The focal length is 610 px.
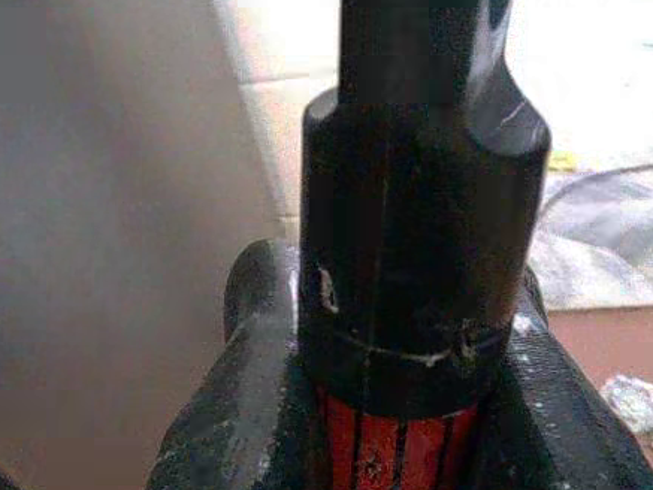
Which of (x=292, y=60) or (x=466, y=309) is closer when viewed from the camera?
(x=466, y=309)

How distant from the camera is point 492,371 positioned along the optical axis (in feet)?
0.209

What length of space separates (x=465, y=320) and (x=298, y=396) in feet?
0.063

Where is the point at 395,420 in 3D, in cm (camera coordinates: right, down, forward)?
(0.7, 1.9, 6.4)

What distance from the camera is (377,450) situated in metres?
0.067

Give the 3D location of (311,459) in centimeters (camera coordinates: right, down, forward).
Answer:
(-0.2, 2.3, 6.3)

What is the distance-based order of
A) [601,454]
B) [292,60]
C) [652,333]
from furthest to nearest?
[652,333] > [292,60] > [601,454]

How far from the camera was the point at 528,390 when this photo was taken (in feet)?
0.203

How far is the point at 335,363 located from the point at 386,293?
12mm

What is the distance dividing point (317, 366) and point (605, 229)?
127.6cm

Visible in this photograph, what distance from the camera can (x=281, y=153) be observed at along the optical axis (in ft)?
3.031

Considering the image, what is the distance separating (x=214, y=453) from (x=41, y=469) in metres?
0.335

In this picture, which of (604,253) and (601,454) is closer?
(601,454)

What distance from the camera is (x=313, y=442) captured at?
0.210ft

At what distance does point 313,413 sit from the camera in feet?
0.215

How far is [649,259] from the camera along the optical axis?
3.693ft

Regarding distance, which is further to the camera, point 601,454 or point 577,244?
point 577,244

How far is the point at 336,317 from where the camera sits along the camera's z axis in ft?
0.200

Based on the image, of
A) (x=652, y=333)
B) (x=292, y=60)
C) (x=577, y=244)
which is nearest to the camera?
(x=292, y=60)

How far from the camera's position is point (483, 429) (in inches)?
2.64

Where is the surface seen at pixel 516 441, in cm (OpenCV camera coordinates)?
(1.9, 2.0, 6.0)

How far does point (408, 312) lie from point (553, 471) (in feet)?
0.067
